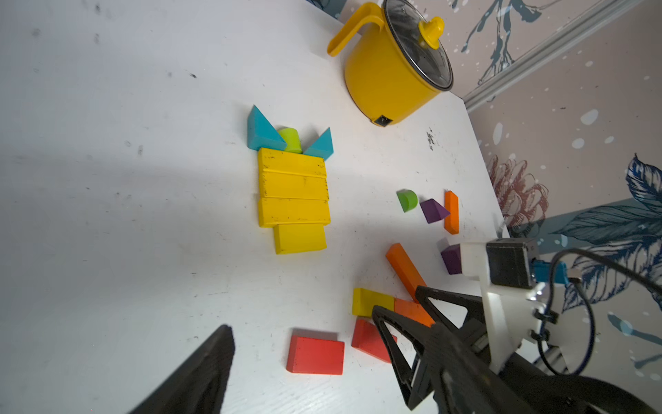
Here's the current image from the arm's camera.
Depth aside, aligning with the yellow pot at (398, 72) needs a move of 10.7 cm right and 9.3 cm up.
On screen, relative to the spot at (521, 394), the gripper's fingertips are higher.
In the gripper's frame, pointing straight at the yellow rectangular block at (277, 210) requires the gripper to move down.
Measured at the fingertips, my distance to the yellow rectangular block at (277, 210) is 18.5 cm.
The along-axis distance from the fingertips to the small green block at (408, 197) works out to 30.9 cm.
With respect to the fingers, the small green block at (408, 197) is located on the right.
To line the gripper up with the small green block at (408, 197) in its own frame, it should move 13.9 cm right and 9.1 cm down.
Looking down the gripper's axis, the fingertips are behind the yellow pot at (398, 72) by 34.2 cm.
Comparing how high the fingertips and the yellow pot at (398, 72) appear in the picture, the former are lower.
